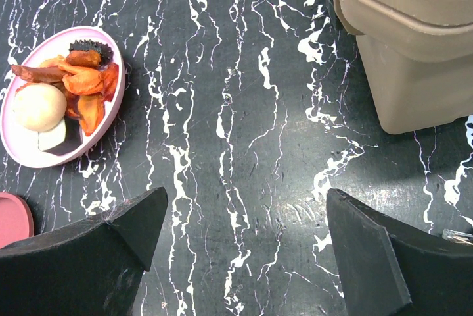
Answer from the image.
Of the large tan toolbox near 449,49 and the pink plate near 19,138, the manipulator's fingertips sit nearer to the large tan toolbox.
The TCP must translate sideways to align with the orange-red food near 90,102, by 0.199 meters left.
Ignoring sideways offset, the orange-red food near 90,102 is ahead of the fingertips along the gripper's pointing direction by 0.203 meters.
